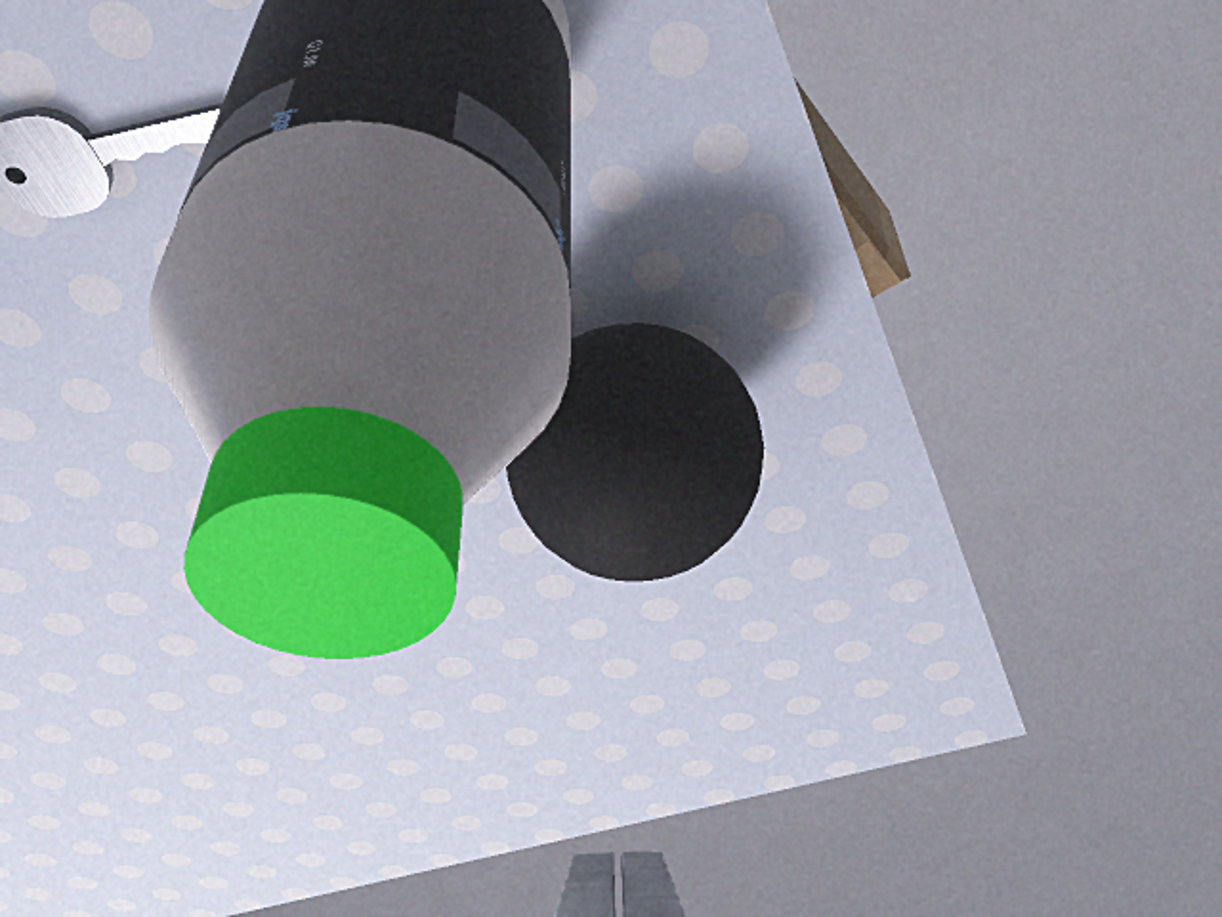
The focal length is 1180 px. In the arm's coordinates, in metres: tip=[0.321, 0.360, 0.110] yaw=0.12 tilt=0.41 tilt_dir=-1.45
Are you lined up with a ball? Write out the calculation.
Ball: pixel (642, 455)
Where the gripper would land: (596, 122)
Gap right in the picture: about 0.008 m
Gap up in the picture: about -0.044 m
Picture right, in the arm's axes = (cos(yaw), sin(yaw)) = (cos(0.12), sin(0.12)) = (0.993, 0.120)
Picture up, in the arm's axes = (-sin(yaw), cos(yaw)) = (-0.120, 0.993)
Move = gap right * picture right + gap up * picture up = 0.008 * (0.993, 0.120) + (-0.044) * (-0.120, 0.993) = (0.013, -0.043) m
New position = tip + move = (0.321, 0.360) + (0.013, -0.043) = (0.334, 0.317) m
Length of the move = sqrt(0.013^2 + (-0.043)^2) = 0.045 m
Lined up (within 0.02 m)? 0.045 >= 0.02, so no
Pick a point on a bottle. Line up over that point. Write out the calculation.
Bottle: pixel (367, 306)
Where the gripper would land: (596, 122)
Gap right in the picture: about -0.027 m
Gap up in the picture: about 0.036 m, after correcting for the viewing angle (in raw pixels, the point is below the landing spot)
Picture right, in the arm's axes = (cos(yaw), sin(yaw)) = (cos(0.12), sin(0.12)) = (0.993, 0.120)
Picture up, in the arm's axes = (-sin(yaw), cos(yaw)) = (-0.120, 0.993)
Move = gap right * picture right + gap up * picture up = -0.027 * (0.993, 0.120) + 0.036 * (-0.120, 0.993) = (-0.031, 0.033) m
New position = tip + move = (0.321, 0.360) + (-0.031, 0.033) = (0.290, 0.393) m
Length of the move = sqrt((-0.031)^2 + 0.033^2) = 0.045 m
Already lined up (within 0.02 m)? 0.045 >= 0.02, so no
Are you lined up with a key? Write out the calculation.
Key: pixel (81, 155)
Where the gripper would land: (596, 122)
Gap right in the picture: about -0.101 m
Gap up in the picture: about -0.002 m
Picture right, in the arm's axes = (cos(yaw), sin(yaw)) = (cos(0.12), sin(0.12)) = (0.993, 0.120)
Picture up, in the arm's axes = (-sin(yaw), cos(yaw)) = (-0.120, 0.993)
Move = gap right * picture right + gap up * picture up = -0.101 * (0.993, 0.120) + (-0.002) * (-0.120, 0.993) = (-0.100, -0.014) m
New position = tip + move = (0.321, 0.360) + (-0.100, -0.014) = (0.221, 0.346) m
Length of the move = sqrt((-0.100)^2 + (-0.014)^2) = 0.101 m
Lined up (within 0.02 m)? 0.101 >= 0.02, so no
